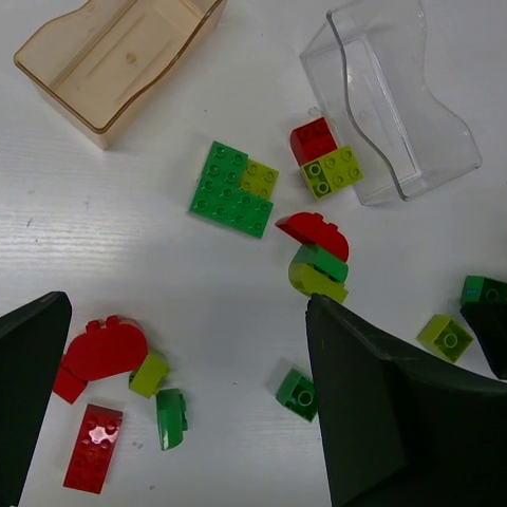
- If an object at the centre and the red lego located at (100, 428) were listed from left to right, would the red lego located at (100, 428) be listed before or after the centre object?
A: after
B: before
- B
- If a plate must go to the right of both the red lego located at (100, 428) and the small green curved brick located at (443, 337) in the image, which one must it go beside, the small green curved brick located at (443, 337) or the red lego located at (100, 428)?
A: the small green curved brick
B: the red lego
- A
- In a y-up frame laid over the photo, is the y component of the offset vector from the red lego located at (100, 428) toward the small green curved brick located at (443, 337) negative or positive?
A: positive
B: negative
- A
